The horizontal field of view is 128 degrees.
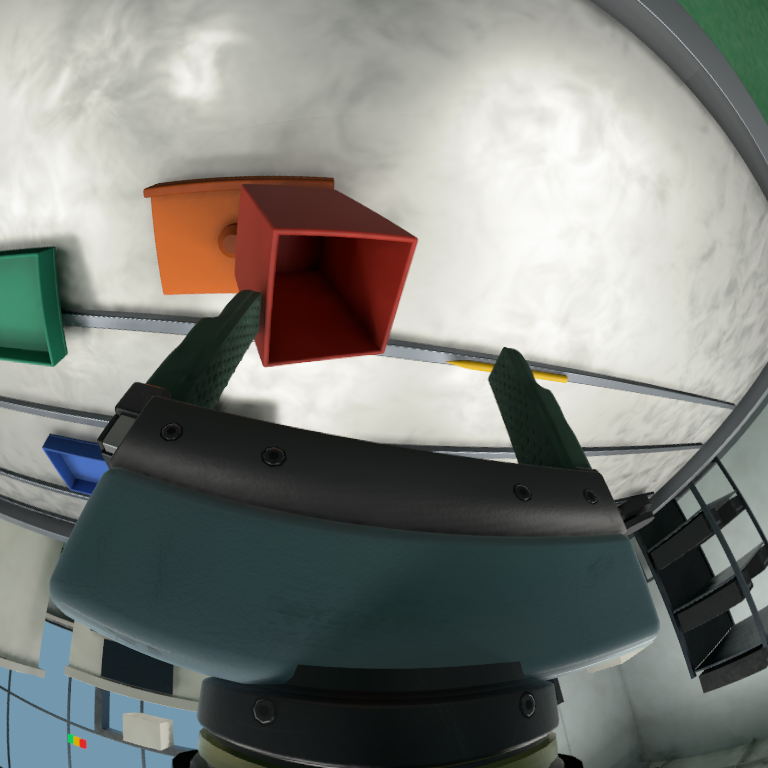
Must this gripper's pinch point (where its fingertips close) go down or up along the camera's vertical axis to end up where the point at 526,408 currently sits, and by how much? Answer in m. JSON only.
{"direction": "down", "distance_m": 0.030}

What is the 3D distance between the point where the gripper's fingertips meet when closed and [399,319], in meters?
0.184

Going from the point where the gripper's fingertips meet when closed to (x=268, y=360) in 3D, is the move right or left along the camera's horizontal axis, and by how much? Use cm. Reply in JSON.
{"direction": "left", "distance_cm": 5.4}

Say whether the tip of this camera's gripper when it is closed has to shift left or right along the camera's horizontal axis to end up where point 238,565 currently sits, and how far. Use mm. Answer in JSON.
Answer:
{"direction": "left", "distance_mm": 20}

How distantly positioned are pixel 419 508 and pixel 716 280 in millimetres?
605

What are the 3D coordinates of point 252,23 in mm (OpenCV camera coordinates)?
(-95, -261, 136)

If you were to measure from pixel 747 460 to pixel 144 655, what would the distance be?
6113 mm

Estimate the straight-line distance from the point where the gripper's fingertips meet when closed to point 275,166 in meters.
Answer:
0.182

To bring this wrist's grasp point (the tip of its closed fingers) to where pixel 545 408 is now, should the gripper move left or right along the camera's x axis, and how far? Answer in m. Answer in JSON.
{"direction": "right", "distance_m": 0.061}

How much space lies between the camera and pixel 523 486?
67 millimetres

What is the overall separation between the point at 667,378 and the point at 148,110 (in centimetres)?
77.8

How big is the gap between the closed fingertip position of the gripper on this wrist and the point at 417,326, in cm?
19.3

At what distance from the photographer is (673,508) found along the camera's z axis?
2.282m

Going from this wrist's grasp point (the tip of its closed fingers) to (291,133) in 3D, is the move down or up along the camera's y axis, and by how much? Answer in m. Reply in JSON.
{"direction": "up", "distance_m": 0.167}

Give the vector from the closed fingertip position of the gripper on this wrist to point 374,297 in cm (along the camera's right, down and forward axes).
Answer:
(-0.5, -2.7, 3.5)

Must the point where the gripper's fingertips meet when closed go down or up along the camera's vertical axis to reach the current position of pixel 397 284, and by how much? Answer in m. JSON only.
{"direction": "up", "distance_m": 0.028}

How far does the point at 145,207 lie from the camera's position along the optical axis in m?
0.215

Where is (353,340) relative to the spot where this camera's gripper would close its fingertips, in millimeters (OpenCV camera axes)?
(-16, -3, 37)

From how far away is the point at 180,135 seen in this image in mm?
184

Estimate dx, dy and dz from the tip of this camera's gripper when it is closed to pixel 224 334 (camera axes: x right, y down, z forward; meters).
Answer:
(-0.053, 0.004, -0.045)
